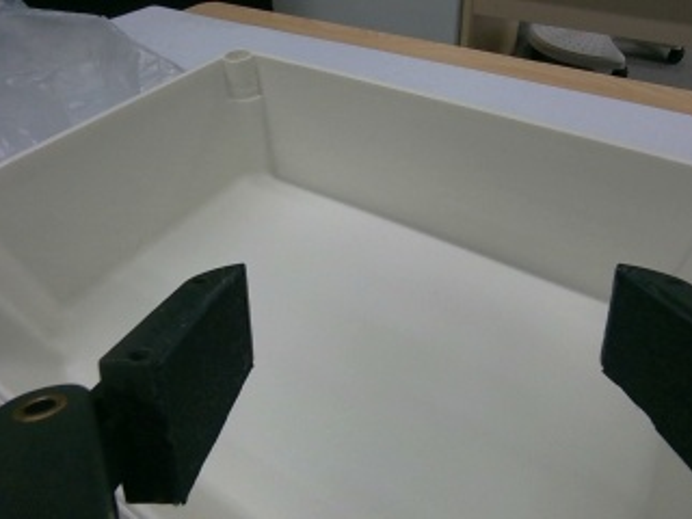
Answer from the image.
Q: At what distance from the camera does the white plastic tray near (491,174) appear? A rough figure will do.
A: 0.23 m.
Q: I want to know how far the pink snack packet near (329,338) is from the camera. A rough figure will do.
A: I can't tell, because I don't see any pink snack packet.
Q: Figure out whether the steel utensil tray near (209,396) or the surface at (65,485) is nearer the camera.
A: I can't spot any steel utensil tray.
Q: What's the camera depth reading for the surface at (256,137)? A rough figure will do.
A: 0.31 m.
Q: Depth of the surface at (630,158) from the viewer? A rough figure will do.
A: 0.19 m.
